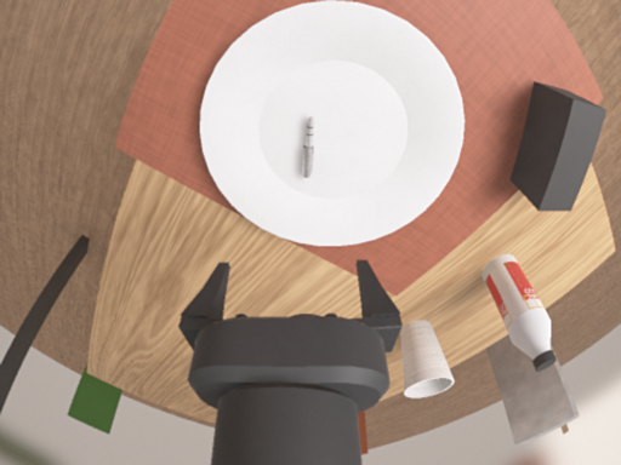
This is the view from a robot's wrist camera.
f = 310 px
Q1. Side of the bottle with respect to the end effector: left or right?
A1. right

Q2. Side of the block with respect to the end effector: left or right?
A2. right

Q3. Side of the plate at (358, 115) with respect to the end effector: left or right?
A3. right

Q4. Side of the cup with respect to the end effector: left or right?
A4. right

